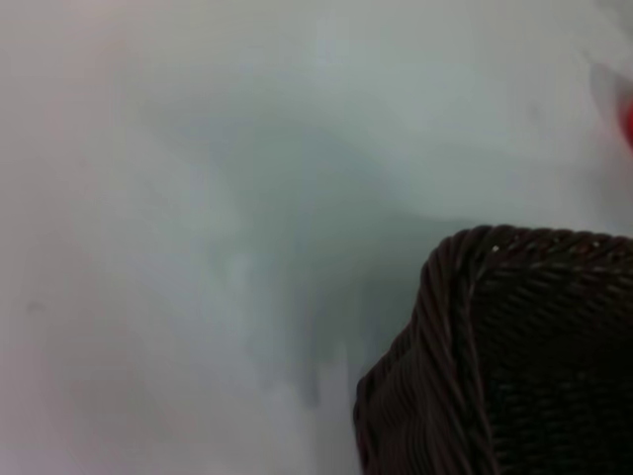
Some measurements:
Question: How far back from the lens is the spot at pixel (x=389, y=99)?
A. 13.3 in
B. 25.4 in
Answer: A. 13.3 in

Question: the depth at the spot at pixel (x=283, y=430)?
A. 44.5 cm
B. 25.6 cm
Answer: B. 25.6 cm

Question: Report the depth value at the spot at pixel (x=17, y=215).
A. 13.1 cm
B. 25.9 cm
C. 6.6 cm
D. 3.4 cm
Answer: B. 25.9 cm

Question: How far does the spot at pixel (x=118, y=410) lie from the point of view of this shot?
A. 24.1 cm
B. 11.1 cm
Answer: A. 24.1 cm

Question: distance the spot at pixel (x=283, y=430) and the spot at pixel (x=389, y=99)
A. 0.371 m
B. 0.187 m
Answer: B. 0.187 m

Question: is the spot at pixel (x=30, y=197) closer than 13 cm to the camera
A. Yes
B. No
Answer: B. No

